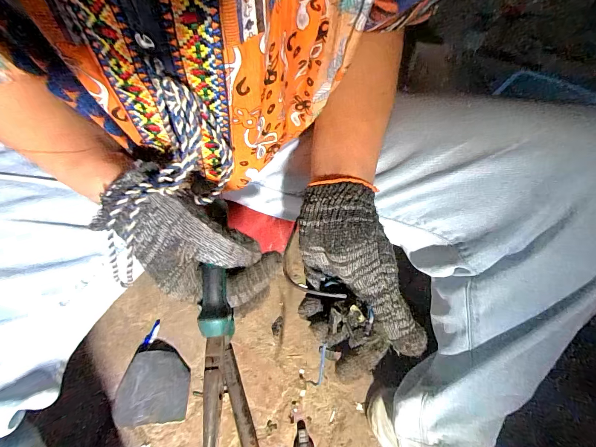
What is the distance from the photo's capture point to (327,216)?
0.779ft

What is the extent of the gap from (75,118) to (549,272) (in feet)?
1.242

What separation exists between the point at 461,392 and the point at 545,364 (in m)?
0.084

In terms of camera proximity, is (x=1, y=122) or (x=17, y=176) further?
(x=17, y=176)

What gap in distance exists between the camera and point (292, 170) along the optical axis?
0.353m

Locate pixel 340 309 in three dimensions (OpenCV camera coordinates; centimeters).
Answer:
(3.3, 6.8, 23.6)

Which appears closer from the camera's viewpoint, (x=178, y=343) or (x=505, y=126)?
(x=505, y=126)

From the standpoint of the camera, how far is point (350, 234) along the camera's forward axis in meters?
0.221

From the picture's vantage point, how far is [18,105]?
0.722 ft

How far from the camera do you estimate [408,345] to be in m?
0.208

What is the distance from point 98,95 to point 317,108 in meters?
0.177

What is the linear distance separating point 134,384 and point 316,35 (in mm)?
594

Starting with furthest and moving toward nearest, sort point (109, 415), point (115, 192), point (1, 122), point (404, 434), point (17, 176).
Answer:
point (109, 415) → point (404, 434) → point (17, 176) → point (1, 122) → point (115, 192)

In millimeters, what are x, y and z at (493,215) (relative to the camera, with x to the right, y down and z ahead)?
(156, -6, 240)

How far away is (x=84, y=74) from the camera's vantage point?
0.180 m

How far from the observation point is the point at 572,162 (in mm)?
213

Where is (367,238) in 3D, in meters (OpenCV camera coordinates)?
(0.051, 0.011, 0.221)

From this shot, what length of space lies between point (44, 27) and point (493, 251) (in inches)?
12.63

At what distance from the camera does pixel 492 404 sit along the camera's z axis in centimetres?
33.1

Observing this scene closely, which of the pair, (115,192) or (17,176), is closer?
(115,192)

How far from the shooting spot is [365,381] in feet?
1.750

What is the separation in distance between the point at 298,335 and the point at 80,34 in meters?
0.539

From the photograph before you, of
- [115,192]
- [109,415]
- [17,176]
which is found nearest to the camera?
[115,192]
